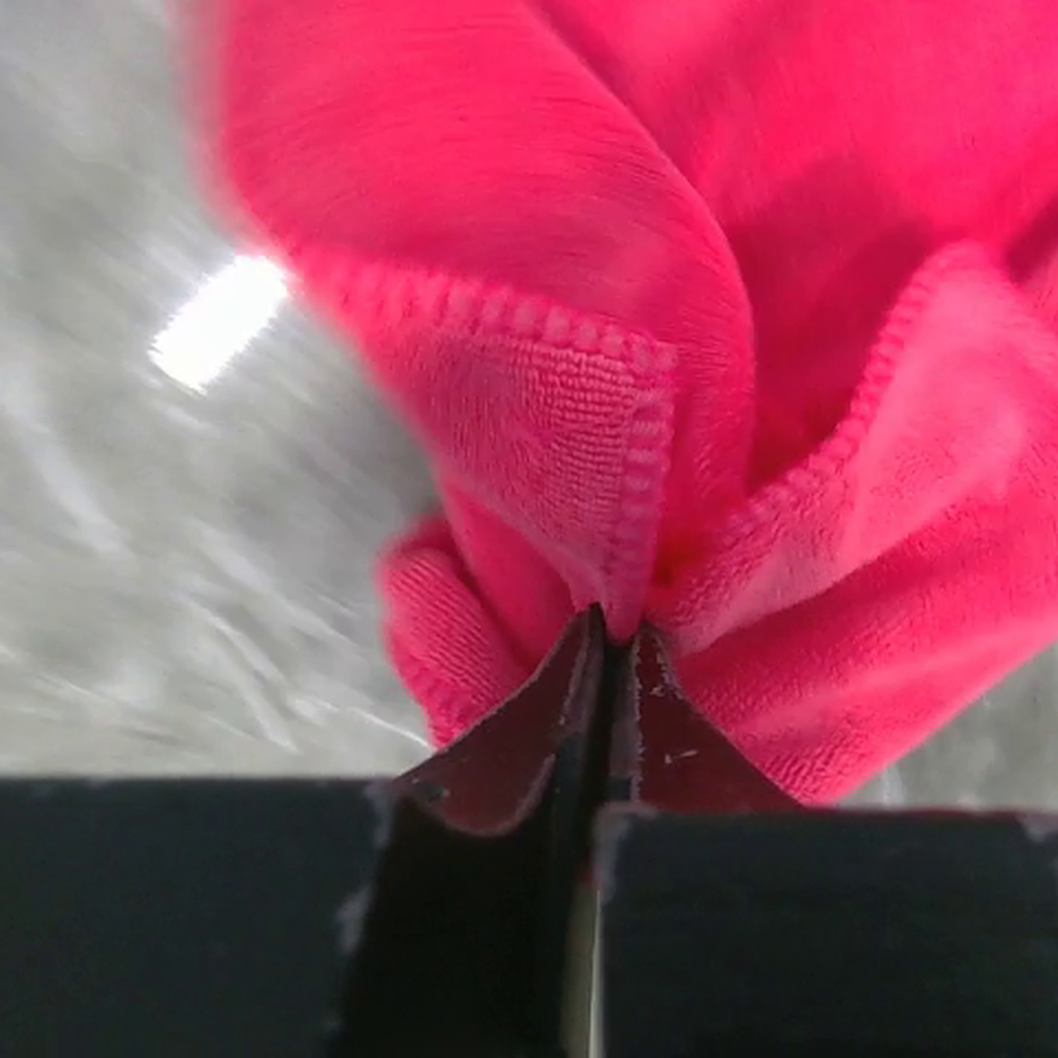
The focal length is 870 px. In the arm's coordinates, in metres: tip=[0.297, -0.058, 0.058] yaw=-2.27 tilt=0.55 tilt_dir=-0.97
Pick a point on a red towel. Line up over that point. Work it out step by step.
Red towel: at (845, 340)
Spot straight below the gripper: (594, 539)
Offset right in the image: about 0.055 m
Offset up in the image: about 0.044 m
Image right, in the arm's axes = (cos(yaw), sin(yaw)) = (cos(-2.27), sin(-2.27)) = (-0.644, -0.765)
Image up, in the arm's axes = (-sin(yaw), cos(yaw)) = (0.765, -0.644)
Move = offset right * image right + offset up * image up = 0.055 * (-0.644, -0.765) + 0.044 * (0.765, -0.644) = (-0.002, -0.070) m
Goal = tip + move = (0.297, -0.058) + (-0.002, -0.070) = (0.295, -0.128) m
Distance to move = sqrt((-0.002)^2 + (-0.070)^2) = 0.070 m
Lined up to begin with (within 0.02 m)? 0.070 >= 0.02, so no
